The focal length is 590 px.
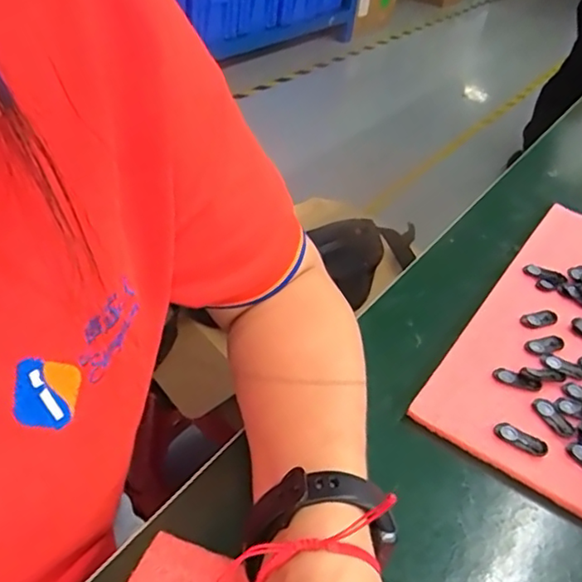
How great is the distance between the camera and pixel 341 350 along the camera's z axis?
0.33 meters

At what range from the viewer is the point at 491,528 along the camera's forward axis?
307mm

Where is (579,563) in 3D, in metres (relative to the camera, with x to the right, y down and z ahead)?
(0.150, 0.141, 0.299)

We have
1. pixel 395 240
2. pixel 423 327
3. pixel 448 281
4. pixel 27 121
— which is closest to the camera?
pixel 27 121

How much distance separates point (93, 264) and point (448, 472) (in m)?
0.23

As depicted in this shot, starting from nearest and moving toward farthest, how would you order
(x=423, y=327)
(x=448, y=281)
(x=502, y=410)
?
(x=502, y=410) → (x=423, y=327) → (x=448, y=281)

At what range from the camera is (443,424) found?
1.162 feet

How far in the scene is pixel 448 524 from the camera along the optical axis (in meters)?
0.31

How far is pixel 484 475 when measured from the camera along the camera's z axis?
1.109 feet

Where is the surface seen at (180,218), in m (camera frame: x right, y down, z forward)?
(-0.049, -0.033, 0.270)

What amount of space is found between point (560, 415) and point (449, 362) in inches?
2.96

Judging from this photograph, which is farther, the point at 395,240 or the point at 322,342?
the point at 395,240

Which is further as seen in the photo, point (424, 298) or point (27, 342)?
point (424, 298)

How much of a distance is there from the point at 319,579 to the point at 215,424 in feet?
1.78

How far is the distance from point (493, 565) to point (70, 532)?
202 mm

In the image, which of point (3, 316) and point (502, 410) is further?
point (502, 410)

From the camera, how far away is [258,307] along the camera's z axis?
1.119 ft

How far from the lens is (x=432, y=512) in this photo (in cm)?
31.5

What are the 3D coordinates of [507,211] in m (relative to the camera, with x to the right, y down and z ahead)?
(0.224, -0.082, 0.602)

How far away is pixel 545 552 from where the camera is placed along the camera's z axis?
0.988 ft

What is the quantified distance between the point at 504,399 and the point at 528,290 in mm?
130

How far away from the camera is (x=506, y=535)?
30.5 cm

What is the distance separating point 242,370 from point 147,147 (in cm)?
13.8
